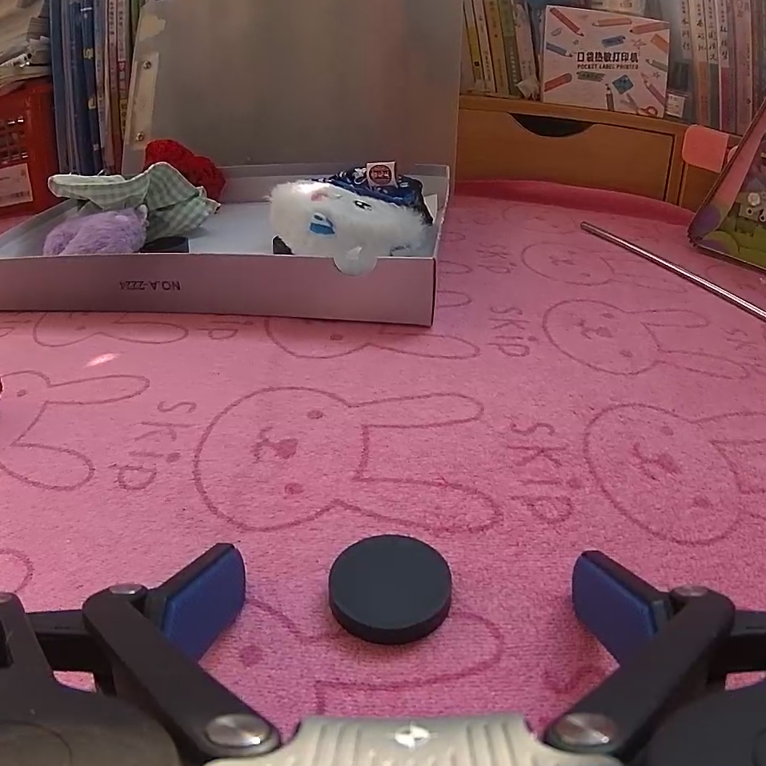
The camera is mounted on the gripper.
Operator: Set down on a tray, which would leave less free space on it, the black round disc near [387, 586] or the box near [600, 58]?
Robot: the box
Operator: If the left arm grips the black round disc across its width and the right arm grips the box near [600, 58] the same way, which arm's gripper is open narrower, left arm or right arm?
Robot: left arm
